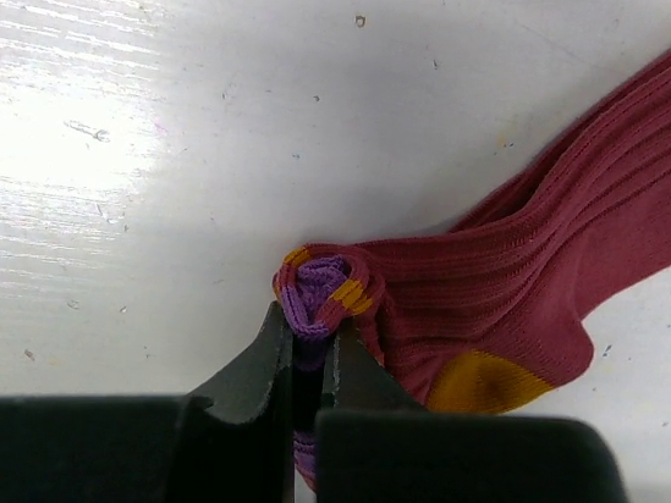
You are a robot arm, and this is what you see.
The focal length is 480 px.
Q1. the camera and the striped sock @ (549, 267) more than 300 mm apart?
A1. no

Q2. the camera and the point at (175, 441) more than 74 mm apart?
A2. no

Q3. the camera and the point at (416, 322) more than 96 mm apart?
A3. yes

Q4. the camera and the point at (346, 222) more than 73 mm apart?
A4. yes

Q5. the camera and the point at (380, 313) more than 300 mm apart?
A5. no

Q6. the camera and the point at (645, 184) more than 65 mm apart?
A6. yes

